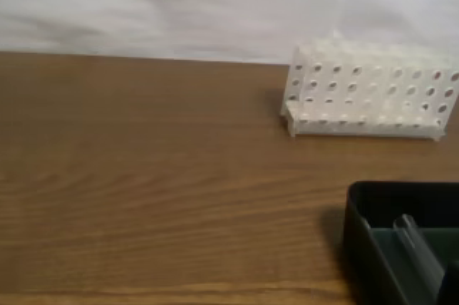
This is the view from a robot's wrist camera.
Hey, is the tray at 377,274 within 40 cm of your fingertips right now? yes
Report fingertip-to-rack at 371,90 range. 42.9 cm
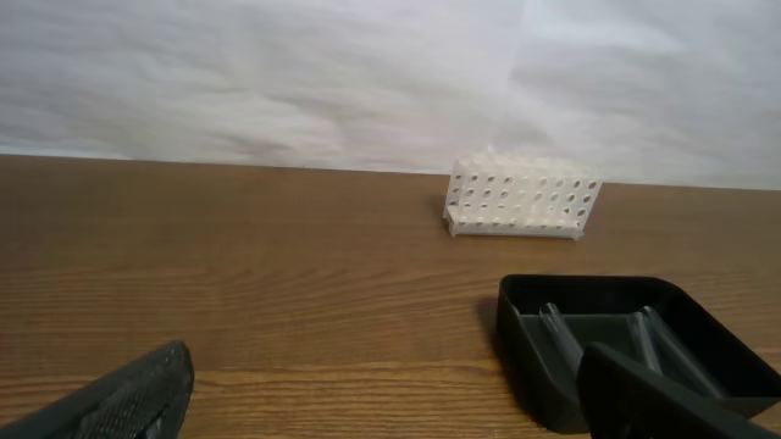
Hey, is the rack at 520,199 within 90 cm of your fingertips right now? yes
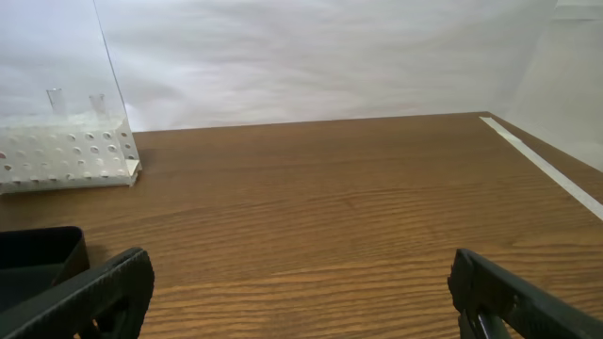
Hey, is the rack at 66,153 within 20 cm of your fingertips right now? no
